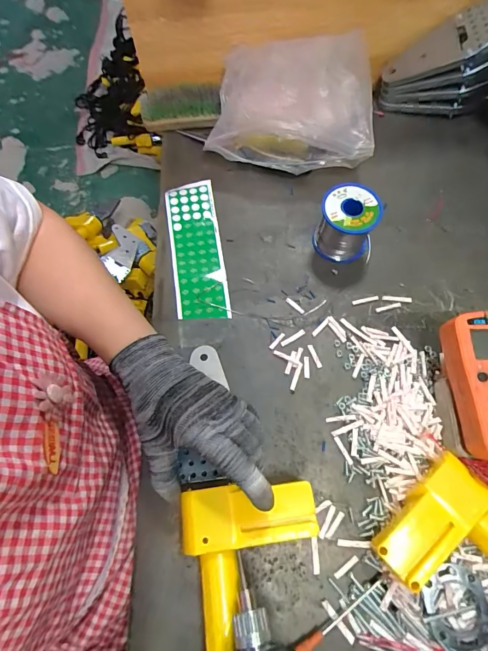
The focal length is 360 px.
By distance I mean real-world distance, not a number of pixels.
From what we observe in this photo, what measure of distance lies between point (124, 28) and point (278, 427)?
200.3cm

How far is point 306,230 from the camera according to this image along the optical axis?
0.456 metres

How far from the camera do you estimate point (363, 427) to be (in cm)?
36.5

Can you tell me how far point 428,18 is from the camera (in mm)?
477

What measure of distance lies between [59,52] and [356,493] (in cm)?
247.1

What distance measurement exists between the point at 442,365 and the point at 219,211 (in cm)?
32.1

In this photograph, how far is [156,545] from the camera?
343 millimetres

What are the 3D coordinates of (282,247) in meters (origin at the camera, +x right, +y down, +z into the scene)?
(0.048, -0.098, 0.453)

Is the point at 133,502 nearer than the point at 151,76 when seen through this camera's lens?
Yes

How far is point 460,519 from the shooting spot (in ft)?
1.011

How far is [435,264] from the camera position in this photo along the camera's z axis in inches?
17.72

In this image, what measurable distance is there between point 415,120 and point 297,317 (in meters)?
0.365

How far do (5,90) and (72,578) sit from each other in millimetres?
2331

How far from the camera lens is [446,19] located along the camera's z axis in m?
0.473

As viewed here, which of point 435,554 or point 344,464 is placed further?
point 344,464

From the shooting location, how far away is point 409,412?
1.197 feet

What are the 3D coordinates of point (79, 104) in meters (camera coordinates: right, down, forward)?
(-0.749, -1.007, 1.658)

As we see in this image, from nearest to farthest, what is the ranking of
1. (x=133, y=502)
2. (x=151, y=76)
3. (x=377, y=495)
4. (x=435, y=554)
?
(x=435, y=554) < (x=377, y=495) < (x=133, y=502) < (x=151, y=76)

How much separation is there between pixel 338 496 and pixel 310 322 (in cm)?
18.0

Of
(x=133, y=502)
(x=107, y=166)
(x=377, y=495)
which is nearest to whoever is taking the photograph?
(x=377, y=495)

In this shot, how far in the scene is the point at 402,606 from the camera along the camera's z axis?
31.0 centimetres

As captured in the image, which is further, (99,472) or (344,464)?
(344,464)

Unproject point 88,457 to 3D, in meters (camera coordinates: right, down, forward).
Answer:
(-0.135, 0.115, 0.316)
